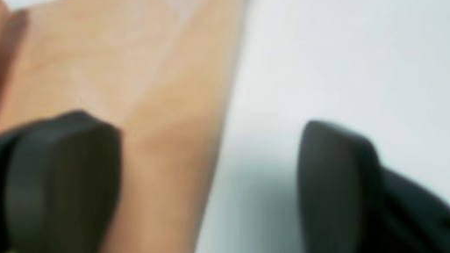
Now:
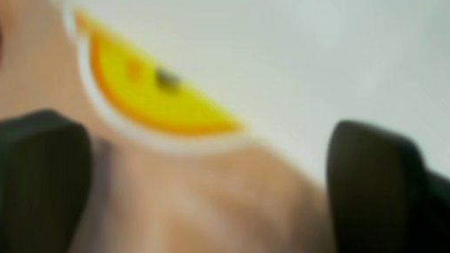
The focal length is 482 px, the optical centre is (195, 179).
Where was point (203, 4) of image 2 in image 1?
out of view
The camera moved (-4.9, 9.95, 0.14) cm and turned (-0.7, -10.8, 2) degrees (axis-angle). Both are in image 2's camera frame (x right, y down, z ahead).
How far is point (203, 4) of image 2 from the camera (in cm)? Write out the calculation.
Same point in image 1: out of view, so can't triangulate
Depth by eye ≈ 17.0 cm
